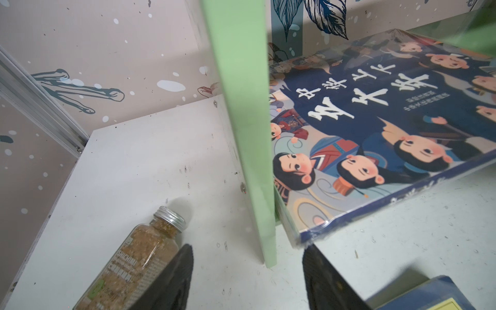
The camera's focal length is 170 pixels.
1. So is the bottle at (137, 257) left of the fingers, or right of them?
left
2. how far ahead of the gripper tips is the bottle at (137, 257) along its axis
2.3 in
